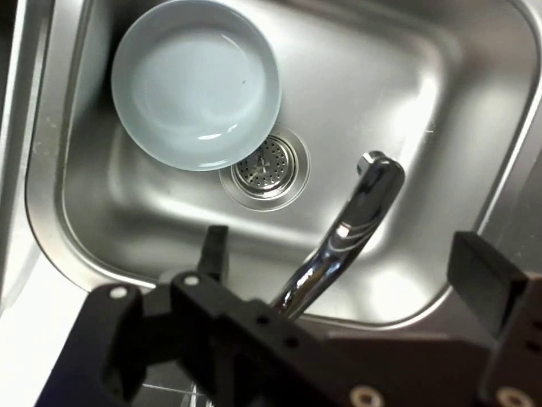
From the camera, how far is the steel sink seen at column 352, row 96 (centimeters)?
53.6 centimeters
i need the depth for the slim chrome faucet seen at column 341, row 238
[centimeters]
28.3 centimeters
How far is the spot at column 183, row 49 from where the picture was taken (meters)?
0.490 meters
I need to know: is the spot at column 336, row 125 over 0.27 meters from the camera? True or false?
True
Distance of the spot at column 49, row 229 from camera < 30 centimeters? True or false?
False
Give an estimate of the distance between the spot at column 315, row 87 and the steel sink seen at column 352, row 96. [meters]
0.049 meters
